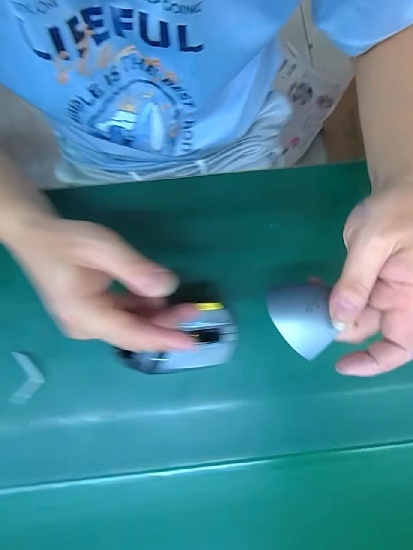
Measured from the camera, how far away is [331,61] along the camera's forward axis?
109.7 cm

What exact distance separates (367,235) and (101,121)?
0.272 metres

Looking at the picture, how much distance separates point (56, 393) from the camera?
1.059ft

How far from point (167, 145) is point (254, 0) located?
0.173m

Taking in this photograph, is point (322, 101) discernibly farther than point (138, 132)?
Yes

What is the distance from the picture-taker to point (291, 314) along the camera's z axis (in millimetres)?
223

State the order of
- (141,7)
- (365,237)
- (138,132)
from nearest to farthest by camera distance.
(365,237), (141,7), (138,132)

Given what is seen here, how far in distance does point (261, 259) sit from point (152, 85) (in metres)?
0.236

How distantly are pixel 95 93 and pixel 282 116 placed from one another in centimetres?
29.0

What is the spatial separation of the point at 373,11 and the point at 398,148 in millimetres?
127

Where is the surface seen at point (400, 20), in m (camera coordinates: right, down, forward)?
(0.173, -0.227, 0.253)

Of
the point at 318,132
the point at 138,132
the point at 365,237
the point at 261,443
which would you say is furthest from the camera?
the point at 318,132

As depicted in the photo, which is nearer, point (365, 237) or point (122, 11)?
point (365, 237)

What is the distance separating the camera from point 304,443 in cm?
36.3

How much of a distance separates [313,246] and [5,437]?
0.382 meters

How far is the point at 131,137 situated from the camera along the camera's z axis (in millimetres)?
339

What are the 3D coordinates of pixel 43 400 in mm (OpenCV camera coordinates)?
(-158, 121, 319)

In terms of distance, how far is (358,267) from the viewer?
0.677ft

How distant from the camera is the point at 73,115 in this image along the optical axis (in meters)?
0.314

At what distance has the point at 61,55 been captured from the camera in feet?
0.789

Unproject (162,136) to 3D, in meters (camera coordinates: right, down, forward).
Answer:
(-0.051, -0.164, 0.355)

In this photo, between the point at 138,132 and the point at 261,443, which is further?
the point at 261,443

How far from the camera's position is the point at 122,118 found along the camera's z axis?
12.31 inches
